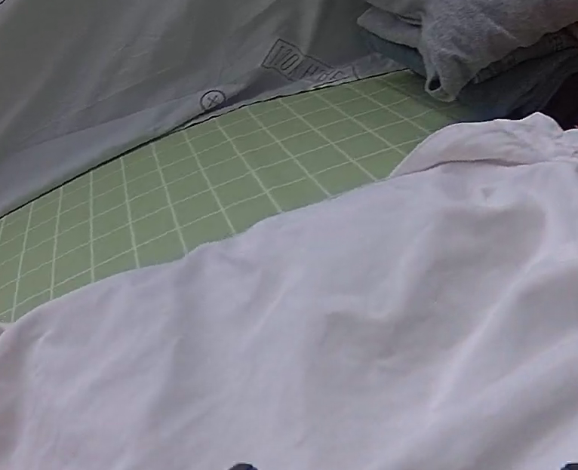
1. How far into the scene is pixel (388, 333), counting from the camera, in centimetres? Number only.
22.4
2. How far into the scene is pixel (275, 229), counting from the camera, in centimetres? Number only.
28.8
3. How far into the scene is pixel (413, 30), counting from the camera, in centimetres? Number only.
48.5
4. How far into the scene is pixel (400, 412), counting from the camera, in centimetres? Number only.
21.2
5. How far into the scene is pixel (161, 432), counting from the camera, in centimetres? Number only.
22.1
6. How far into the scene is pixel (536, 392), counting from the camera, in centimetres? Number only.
16.5
